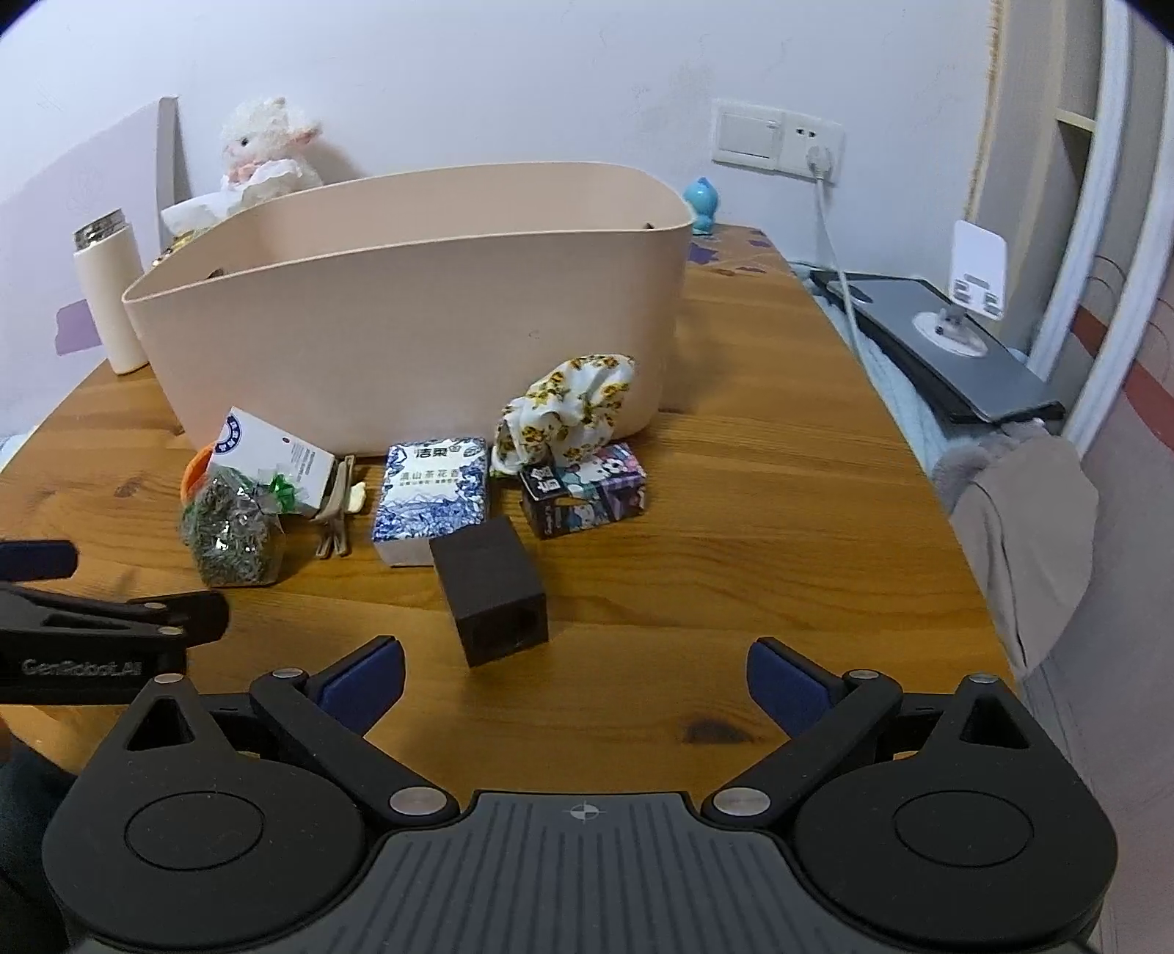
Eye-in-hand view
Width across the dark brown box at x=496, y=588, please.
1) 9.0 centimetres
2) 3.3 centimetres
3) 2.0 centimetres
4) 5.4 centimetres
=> 2)
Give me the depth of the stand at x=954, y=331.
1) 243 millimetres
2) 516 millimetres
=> 2)
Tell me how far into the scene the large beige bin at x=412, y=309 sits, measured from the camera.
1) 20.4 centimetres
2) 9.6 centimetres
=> 1)
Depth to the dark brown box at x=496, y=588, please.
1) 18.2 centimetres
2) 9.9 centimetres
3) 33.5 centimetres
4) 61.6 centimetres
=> 1)
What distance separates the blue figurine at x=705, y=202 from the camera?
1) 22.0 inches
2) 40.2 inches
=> 1)
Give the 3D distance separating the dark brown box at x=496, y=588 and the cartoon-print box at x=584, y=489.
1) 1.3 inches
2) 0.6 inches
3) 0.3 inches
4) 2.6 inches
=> 4)
